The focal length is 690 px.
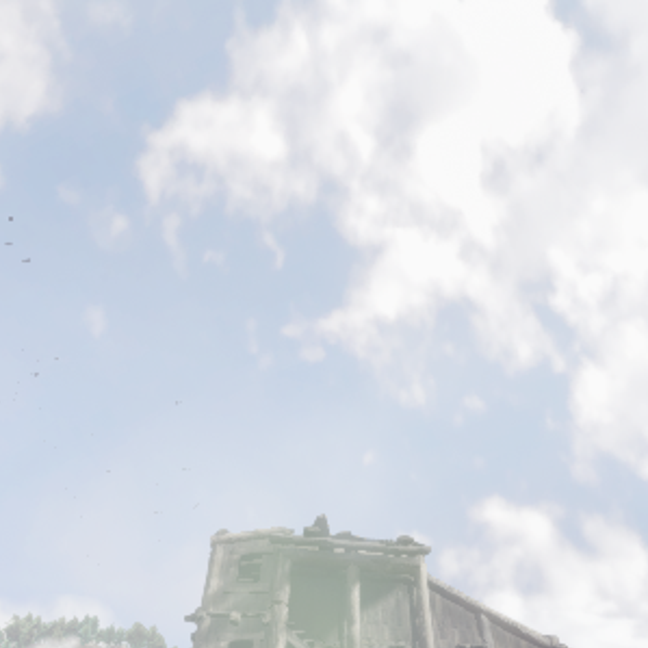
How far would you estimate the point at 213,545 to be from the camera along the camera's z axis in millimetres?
22002

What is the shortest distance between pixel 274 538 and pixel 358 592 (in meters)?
3.23

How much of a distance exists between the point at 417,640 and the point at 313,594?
3.87 m

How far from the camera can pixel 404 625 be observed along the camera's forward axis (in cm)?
2242

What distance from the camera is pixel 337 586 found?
23.3 m

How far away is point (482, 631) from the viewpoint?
878 inches

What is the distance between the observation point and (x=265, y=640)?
1986 cm

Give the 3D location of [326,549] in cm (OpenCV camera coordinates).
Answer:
(16, 787, 2244)

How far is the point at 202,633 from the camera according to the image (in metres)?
19.8

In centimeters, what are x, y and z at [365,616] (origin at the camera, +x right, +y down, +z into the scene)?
(148, 1033, 2253)

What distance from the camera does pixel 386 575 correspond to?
23.6 meters

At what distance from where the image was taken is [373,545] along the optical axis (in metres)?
22.0

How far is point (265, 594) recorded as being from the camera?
824 inches

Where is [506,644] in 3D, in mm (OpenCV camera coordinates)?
(6332, 11341, 22138)
